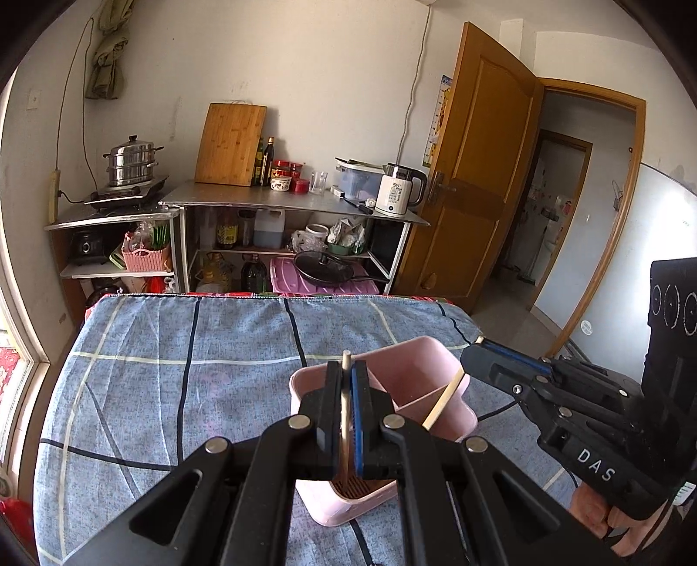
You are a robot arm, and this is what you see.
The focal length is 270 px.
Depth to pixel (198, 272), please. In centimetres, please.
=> 121.4 cm
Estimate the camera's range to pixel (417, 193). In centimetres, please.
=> 115.2 cm
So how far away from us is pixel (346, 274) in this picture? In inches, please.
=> 50.9 in
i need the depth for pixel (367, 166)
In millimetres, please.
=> 1229 mm
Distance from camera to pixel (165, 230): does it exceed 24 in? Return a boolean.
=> true
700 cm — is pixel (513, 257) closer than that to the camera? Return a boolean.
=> true
